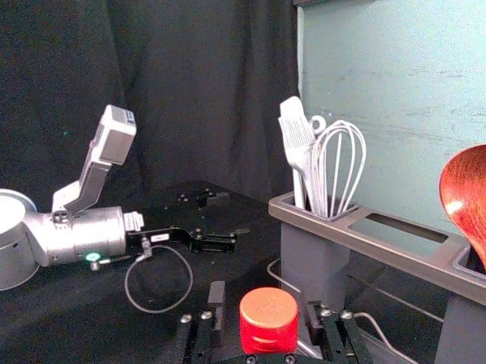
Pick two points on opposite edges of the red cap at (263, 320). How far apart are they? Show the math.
True span ≈ 2.9 cm
Opposite edges: (239, 320), (298, 320)
Apparent span = 298 - 239 = 59 px
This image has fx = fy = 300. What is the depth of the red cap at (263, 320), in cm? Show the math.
Distance = focal length · true span / apparent span = 300 · 2.9 / 59 = 14.7 cm
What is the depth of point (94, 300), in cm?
40.5
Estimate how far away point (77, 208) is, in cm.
31.4
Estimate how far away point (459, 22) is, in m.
0.586
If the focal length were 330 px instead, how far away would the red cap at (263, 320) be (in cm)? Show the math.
Distance = focal length · true span / apparent span = 330 · 2.9 / 59 = 16.2 cm
